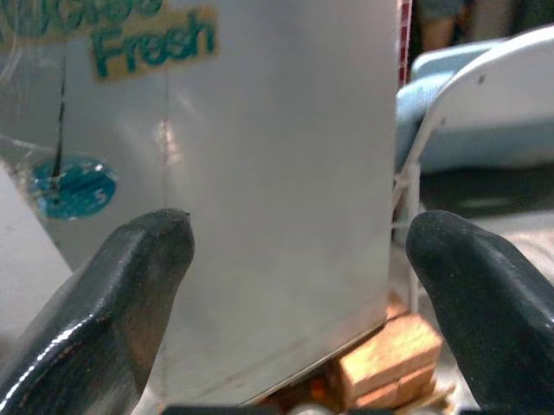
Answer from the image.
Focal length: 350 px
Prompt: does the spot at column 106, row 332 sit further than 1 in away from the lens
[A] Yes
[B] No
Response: A

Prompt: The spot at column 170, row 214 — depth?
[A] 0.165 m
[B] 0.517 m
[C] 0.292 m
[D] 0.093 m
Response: D

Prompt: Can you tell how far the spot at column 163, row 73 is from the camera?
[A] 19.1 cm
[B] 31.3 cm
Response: B

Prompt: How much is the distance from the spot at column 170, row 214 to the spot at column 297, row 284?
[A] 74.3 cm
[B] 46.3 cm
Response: B

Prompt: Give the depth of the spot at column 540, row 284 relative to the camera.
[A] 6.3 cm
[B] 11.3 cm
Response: A

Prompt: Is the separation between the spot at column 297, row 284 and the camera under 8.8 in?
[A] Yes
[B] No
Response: B

